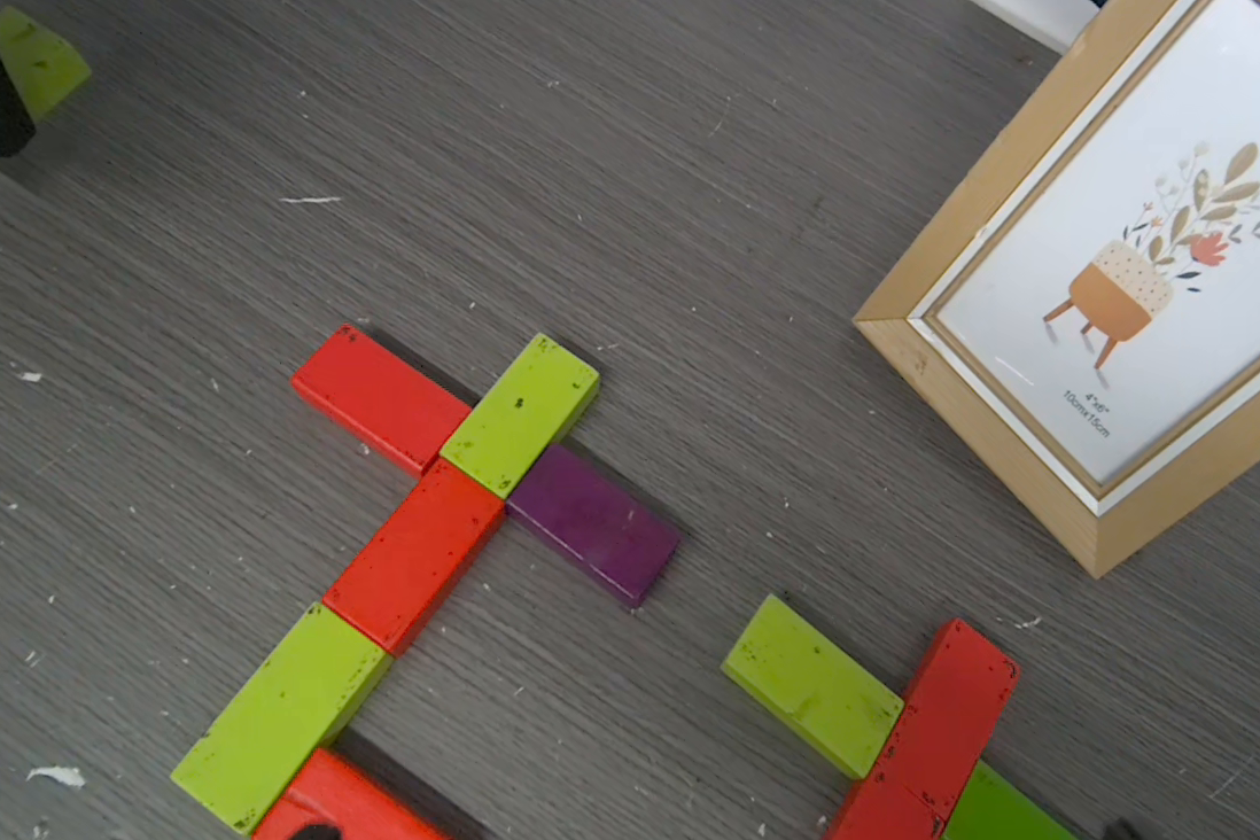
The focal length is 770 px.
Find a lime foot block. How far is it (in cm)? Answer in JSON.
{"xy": [298, 702], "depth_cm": 24.1}
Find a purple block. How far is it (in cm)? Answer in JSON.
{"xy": [574, 506], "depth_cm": 27.9}
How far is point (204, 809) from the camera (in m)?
0.24
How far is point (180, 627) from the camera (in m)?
0.26
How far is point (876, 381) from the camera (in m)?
0.34
